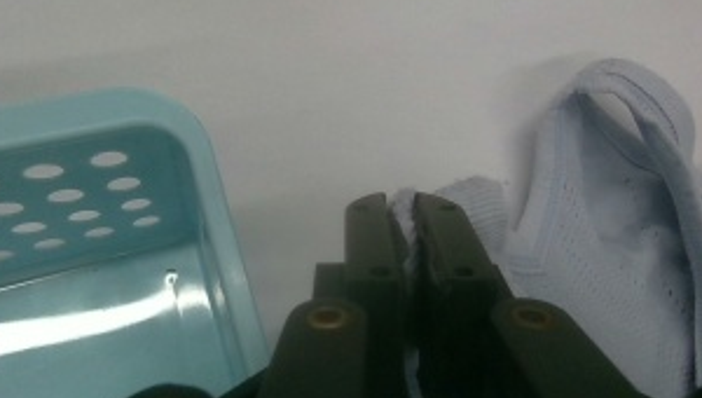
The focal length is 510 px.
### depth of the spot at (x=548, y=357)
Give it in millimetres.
about 63 millimetres

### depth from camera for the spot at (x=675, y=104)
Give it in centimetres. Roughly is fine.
about 21 centimetres

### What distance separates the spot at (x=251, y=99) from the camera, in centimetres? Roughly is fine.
about 22 centimetres

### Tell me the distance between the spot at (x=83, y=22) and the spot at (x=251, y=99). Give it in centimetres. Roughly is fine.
about 8 centimetres

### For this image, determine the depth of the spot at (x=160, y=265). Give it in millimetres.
about 184 millimetres

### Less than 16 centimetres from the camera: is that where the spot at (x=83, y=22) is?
no

